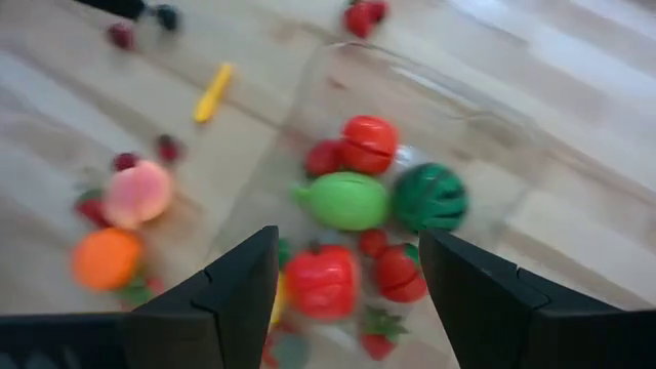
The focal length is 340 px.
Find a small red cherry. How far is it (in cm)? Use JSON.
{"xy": [126, 159], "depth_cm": 29.4}
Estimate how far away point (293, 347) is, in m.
0.281
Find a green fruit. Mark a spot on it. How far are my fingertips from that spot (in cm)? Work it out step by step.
Where the fingertips would meet: at (359, 239), depth ≈ 10.9 cm
Green fruit: at (344, 198), depth ≈ 26.4 cm
Ahead = object depth - fingertip depth = 26.4 - 10.9 = 15.5 cm
Right of the fingertips ≈ 0.4 cm
Down from the fingertips ≈ -0.6 cm
Total distance = √(ahead² + right² + down²) = √(15.5² + 0.4² + (-0.6)²) = 15.5 cm
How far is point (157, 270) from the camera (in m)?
0.296
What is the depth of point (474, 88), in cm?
34.0
